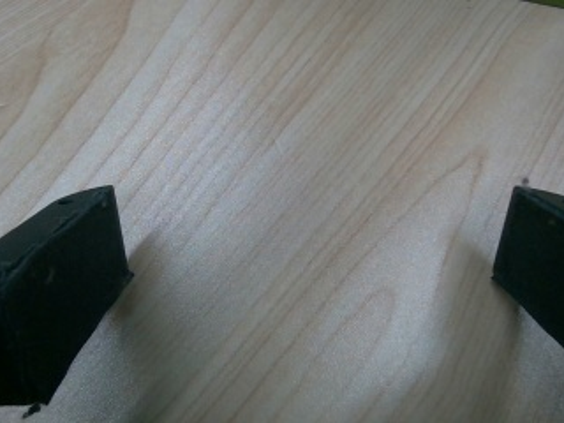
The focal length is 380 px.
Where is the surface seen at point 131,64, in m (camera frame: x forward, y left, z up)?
(0.112, 0.044, 0.043)

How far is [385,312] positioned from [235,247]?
0.038 meters

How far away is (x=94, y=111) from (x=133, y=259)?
4.5 cm

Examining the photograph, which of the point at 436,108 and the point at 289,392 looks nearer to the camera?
the point at 289,392

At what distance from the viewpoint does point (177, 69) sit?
0.365 ft

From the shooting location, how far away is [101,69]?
0.111 metres

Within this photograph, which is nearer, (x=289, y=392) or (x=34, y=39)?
(x=289, y=392)

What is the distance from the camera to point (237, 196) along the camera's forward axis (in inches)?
3.85

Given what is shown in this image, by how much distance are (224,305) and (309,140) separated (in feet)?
0.159

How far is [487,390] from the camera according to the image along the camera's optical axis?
8.2 centimetres

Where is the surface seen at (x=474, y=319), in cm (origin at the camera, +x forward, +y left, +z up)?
(8.7, -4.4, -2.5)

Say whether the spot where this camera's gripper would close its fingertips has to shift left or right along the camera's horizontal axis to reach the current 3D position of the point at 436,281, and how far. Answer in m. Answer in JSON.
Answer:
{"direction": "right", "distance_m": 0.027}

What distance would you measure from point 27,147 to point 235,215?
0.059m

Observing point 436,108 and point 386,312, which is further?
point 436,108

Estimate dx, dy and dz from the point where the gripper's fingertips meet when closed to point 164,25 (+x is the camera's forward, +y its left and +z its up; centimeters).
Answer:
(0.5, 4.6, 5.9)

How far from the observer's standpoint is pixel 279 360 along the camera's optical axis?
0.084 m

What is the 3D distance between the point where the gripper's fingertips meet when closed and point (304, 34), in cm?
5.7

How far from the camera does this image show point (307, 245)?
93mm

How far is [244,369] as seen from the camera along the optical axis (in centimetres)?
8.3

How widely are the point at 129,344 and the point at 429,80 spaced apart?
0.349ft

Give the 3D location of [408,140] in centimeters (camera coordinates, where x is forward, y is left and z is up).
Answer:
(10.4, -3.4, 2.0)

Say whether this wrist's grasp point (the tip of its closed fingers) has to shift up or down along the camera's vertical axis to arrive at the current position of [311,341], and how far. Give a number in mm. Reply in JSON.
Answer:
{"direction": "down", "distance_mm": 27}

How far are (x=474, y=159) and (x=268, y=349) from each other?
73mm

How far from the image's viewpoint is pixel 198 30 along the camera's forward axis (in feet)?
0.382

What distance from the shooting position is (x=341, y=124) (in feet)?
0.348
